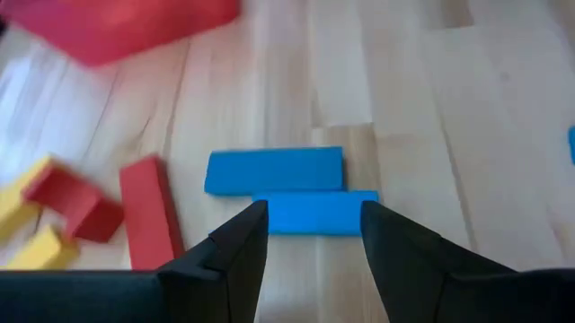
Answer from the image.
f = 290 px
Question: If the image were rotated 180 degrees in its own plane, which side of the long blue oblong block near [322, 213] would the red block near [153, 229] be on, right or left?
Answer: right

Question: If the image were flipped horizontally, which would be further left, the yellow block near [48, 252] or the long blue oblong block near [322, 213]?
Answer: the long blue oblong block

Question: To keep a napkin apart from the red block near [153, 229], which side of the photo, left or right, should it be placed on?
Answer: right

Question: Say someone nudges the yellow block near [48, 252] straight toward the middle of the picture. Would it slide right or left?
Answer: right

